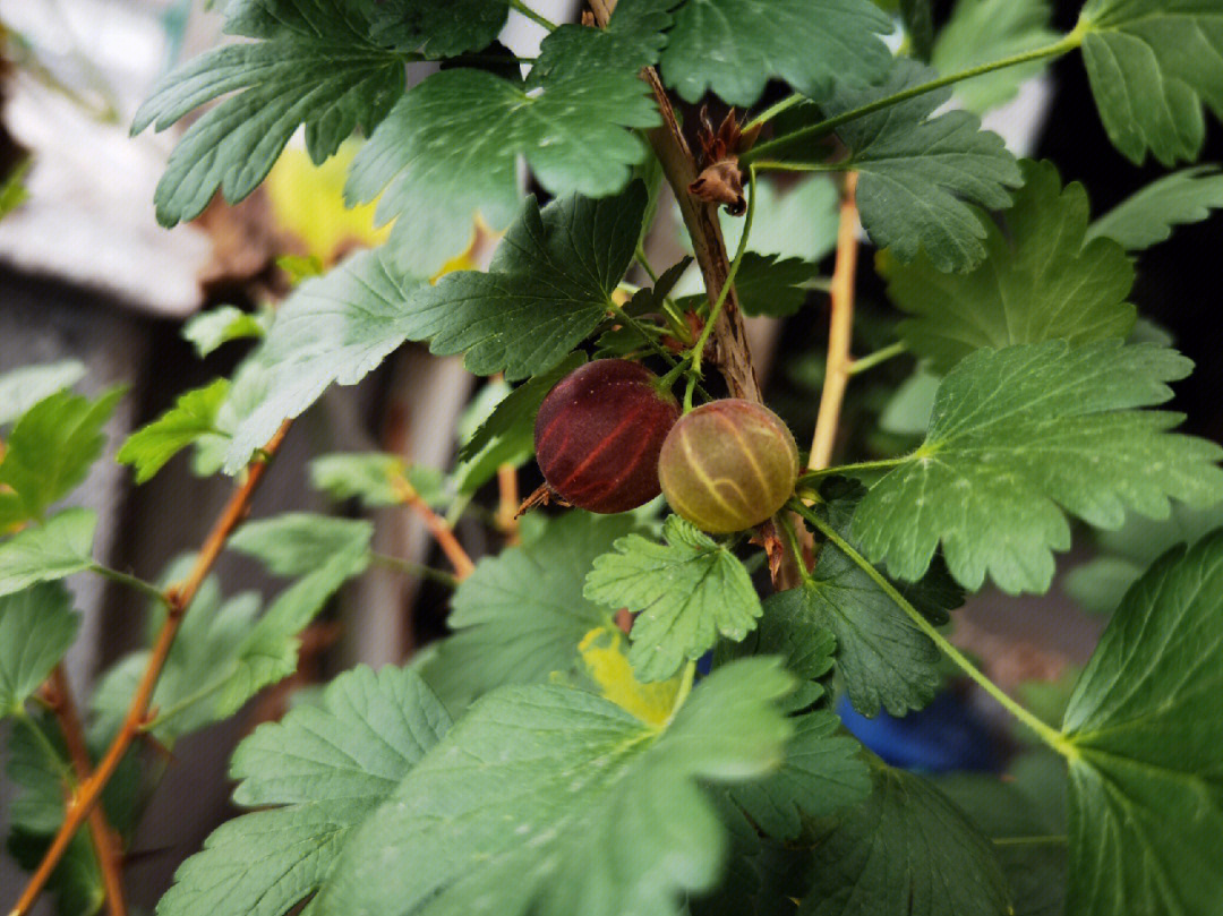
The distance from point <317, 102> to the thin green stem at <915, 92> is 6 cm.
Comparing the dark red gooseberry at <605, 436> and the orange-brown stem at <839, 331>, the more distant object is the orange-brown stem.
Looking through the camera, the green lobed leaf at <492, 152> is about 10 cm away.
The camera is separated from the thin green stem at <915, 92> by 12 cm.
In camera coordinates, point <685, 450> has a depth of 12 cm.
The direct distance between the orange-brown stem at <839, 331> and the green lobed leaf at <492, 152> works out to 10 cm.
In this image, the depth of point <317, 102> is roughly 12 cm.
The camera is separated from point <291, 8> by 12 cm.
